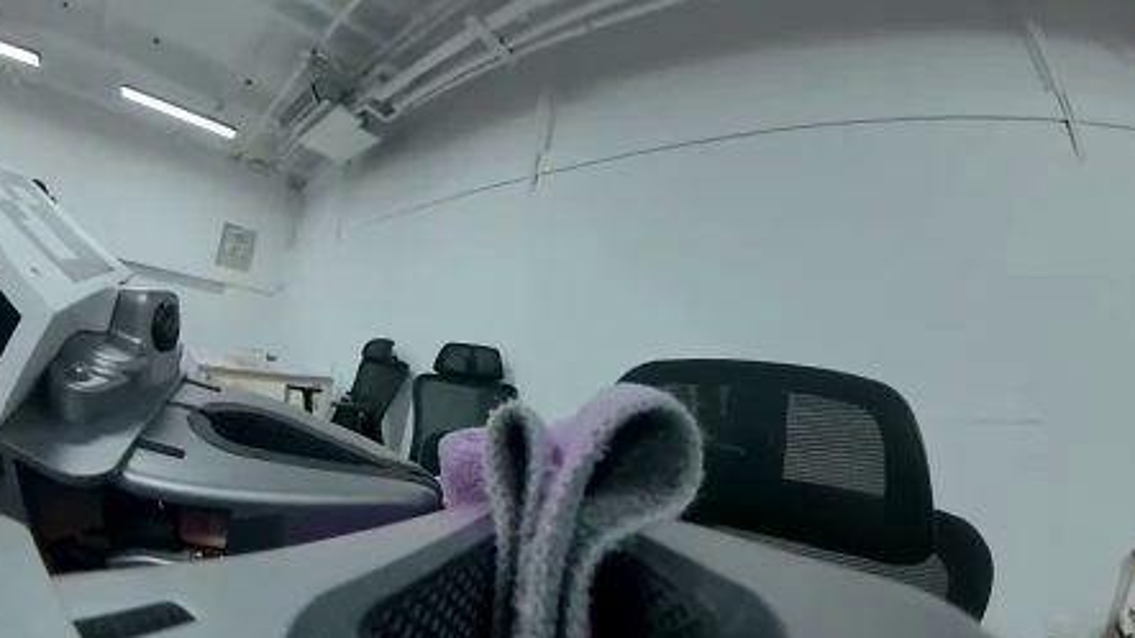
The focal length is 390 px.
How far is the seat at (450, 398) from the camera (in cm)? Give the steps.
Physical size ≈ 58.1 cm
Opposite edges: (412, 436), (499, 353)
Apparent size = √((499 - 412)² + (436 - 353)²) = 120 px
Depth = focal length · physical size / apparent size = 390 · 58.1 / 120 = 188.8 cm
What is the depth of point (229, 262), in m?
3.723
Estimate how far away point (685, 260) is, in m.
1.483
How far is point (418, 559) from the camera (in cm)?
6.2
